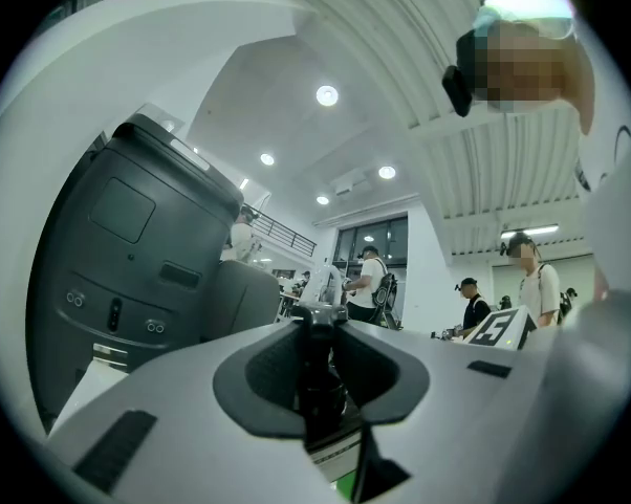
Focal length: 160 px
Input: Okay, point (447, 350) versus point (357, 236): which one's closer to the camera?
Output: Point (447, 350)
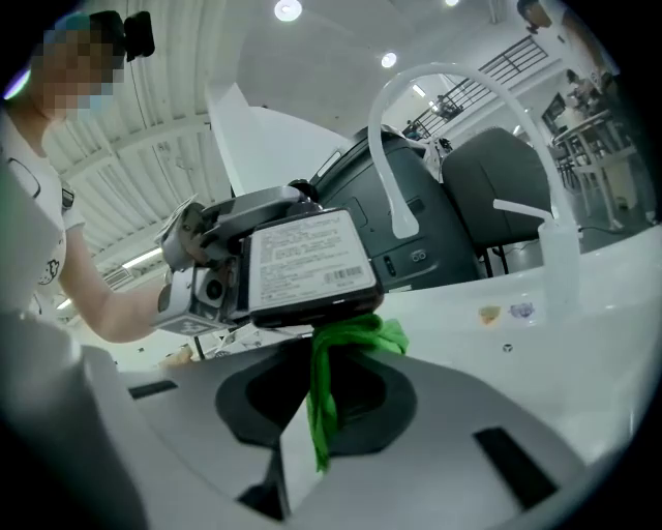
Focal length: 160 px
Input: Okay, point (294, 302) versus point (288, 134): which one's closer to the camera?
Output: Point (294, 302)
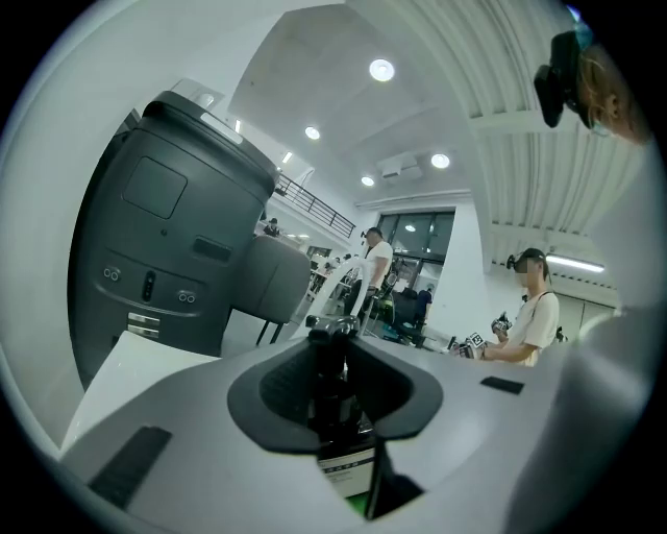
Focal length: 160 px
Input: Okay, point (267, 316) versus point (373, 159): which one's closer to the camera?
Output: Point (267, 316)
